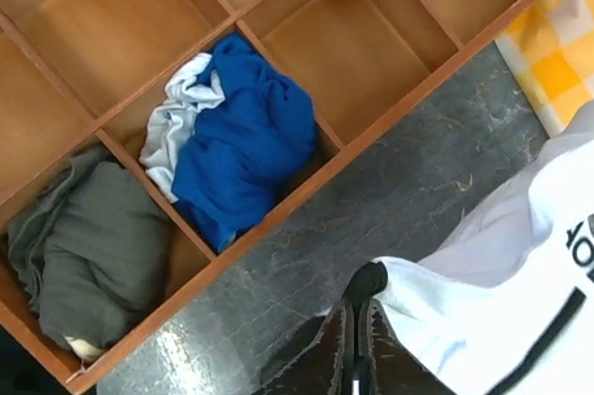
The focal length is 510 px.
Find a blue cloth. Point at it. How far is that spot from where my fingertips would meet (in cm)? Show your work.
Where the fingertips would meet: pixel (358, 313), depth ≈ 14.9 cm
Blue cloth: pixel (250, 143), depth ≈ 24.4 cm
Ahead = object depth - fingertip depth = 24.4 - 14.9 = 9.5 cm
Right of the fingertips ≈ -5.2 cm
Down from the fingertips ≈ -7.0 cm
Total distance = √(ahead² + right² + down²) = √(9.5² + (-5.2)² + (-7.0)²) = 12.9 cm
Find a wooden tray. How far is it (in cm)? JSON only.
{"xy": [66, 34], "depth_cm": 26.9}
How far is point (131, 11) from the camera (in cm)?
27.6
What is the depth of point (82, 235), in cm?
23.5
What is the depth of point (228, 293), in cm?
29.1
